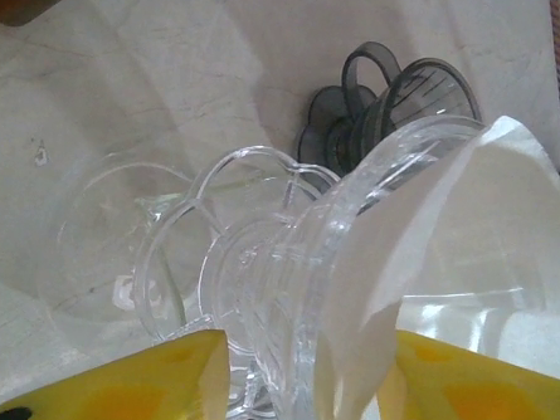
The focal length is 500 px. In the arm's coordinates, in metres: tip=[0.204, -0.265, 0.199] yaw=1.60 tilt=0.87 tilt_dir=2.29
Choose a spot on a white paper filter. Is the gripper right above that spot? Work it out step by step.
White paper filter: at (470, 230)
Spot straight below the gripper: (302, 355)
Gap right in the picture ≈ 0.074 m
Gap up in the picture ≈ 0.019 m
Picture right, in the arm's axes = (cos(yaw), sin(yaw)) = (cos(1.60), sin(1.60)) = (-0.029, 1.000)
Picture up, in the arm's axes = (-sin(yaw), cos(yaw)) = (-1.000, -0.029)
Move = gap right × picture right + gap up × picture up = 0.074 × (-0.029, 1.000) + 0.019 × (-1.000, -0.029) = (-0.021, 0.073) m
Target = tip + move = (0.204, -0.265) + (-0.021, 0.073) = (0.183, -0.192) m
Length of the move = √((-0.021)² + 0.073²) = 0.076 m
Lined up (within 0.02 m)? 0.076 ≥ 0.02, so no
